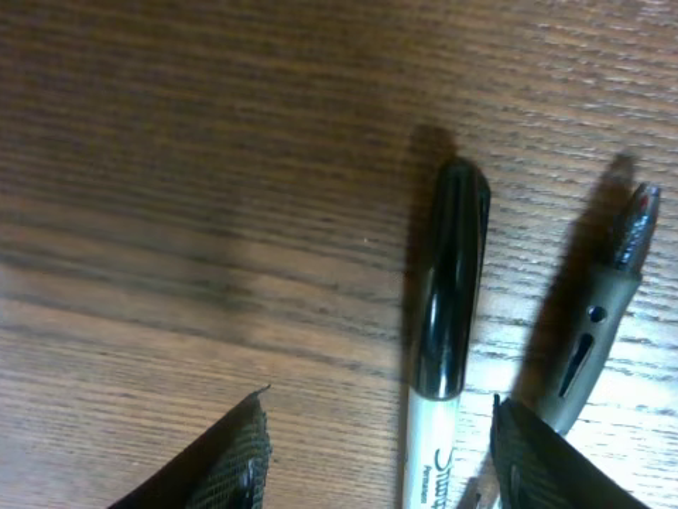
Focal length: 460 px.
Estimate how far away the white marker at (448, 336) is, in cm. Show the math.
True size ≈ 1.2 cm
Opposite edges: (413, 331), (468, 339)
Apparent size = √((468 - 413)² + (339 - 331)²) = 56 px
Distance = focal length × true size / apparent size = 460 × 1.2 / 56 = 9.9 cm
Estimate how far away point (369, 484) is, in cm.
12.9
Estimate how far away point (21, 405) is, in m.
0.124
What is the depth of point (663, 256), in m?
0.102
